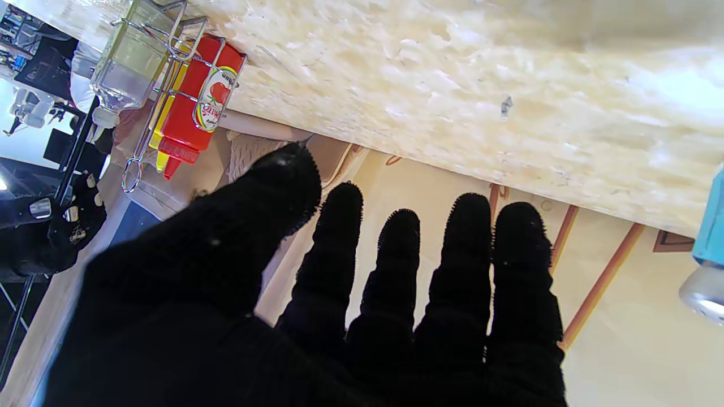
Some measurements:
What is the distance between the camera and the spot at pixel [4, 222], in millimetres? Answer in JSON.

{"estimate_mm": 229}

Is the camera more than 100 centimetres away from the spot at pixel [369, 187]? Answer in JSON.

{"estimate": false}

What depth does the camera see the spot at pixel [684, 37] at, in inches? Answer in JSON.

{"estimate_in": 4.6}

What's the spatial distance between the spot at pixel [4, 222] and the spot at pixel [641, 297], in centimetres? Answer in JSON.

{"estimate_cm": 62.0}

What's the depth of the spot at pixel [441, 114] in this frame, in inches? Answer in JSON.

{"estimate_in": 11.2}

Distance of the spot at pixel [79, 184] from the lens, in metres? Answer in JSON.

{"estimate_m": 0.277}

